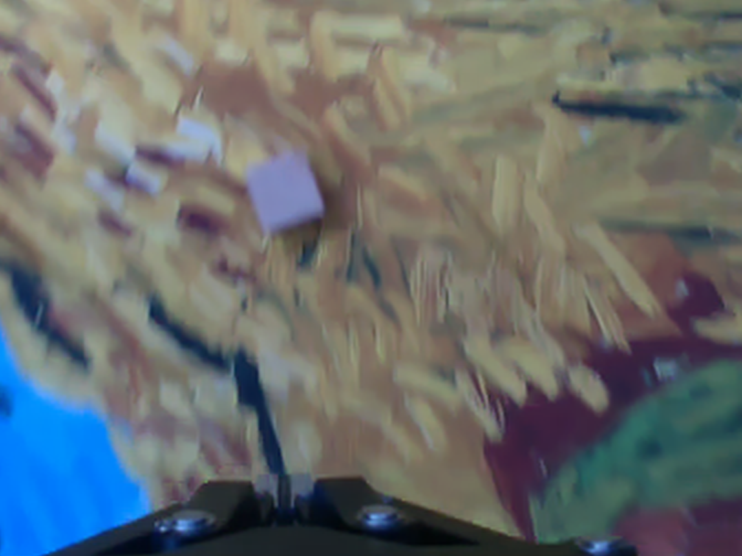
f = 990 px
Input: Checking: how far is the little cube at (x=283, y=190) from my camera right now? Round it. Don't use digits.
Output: forty-six centimetres
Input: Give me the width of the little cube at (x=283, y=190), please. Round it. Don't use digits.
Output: three centimetres
